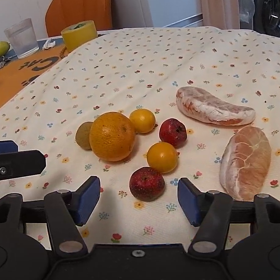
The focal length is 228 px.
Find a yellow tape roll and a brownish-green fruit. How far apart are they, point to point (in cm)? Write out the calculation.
Yellow tape roll: pixel (79, 35), depth ≈ 45.8 cm
Brownish-green fruit: pixel (83, 135), depth ≈ 21.6 cm
Gap in the image plane ≈ 22.3 cm
Depth gap = 45.8 - 21.6 = 24.2 cm
Distance = √(gap in the image plane² + depth gap²) = √(22.3² + 24.2²) = 32.9 cm
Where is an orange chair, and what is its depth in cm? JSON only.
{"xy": [79, 3], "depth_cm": 101.4}
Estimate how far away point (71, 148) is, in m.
0.23
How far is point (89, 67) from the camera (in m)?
0.38
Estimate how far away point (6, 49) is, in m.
0.68
